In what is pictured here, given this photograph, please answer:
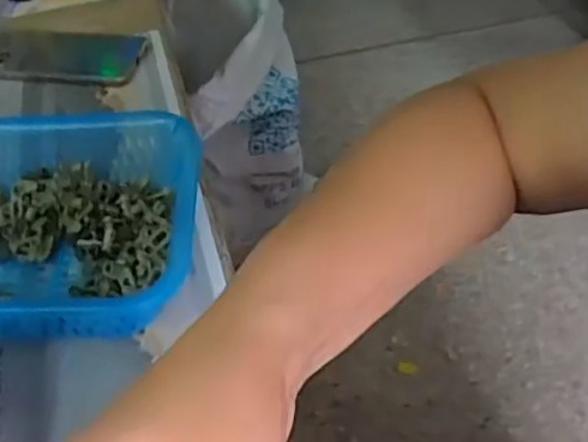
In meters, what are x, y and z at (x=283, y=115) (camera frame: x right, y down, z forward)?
(-0.018, -0.168, 1.109)

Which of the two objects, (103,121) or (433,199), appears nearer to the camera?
(433,199)

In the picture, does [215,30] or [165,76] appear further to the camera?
[215,30]

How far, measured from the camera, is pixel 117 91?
0.614 meters

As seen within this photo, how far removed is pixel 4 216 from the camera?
1.638 ft

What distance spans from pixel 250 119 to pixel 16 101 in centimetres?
48.5

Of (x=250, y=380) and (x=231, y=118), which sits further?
(x=231, y=118)

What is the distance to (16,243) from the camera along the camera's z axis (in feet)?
1.591

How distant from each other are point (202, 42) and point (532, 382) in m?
0.798

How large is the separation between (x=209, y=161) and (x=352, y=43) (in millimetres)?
873

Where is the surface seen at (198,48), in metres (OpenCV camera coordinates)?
(-0.167, -0.301, 1.195)

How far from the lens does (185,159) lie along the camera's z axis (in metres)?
0.520

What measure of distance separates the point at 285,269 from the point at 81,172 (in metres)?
0.303

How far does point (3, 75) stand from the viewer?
64.4cm

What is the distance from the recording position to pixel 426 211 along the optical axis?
1.109ft

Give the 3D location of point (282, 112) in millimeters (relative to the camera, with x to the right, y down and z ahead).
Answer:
(-19, -173, 1103)

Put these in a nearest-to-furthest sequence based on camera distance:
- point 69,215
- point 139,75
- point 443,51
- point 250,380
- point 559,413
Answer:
point 250,380
point 69,215
point 139,75
point 559,413
point 443,51

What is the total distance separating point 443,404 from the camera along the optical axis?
1177mm

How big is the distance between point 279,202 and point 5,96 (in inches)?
25.20

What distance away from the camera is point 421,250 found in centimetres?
33.5

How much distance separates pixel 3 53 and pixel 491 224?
524 millimetres

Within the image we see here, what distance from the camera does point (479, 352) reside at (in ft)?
4.065

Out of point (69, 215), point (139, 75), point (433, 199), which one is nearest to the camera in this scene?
point (433, 199)
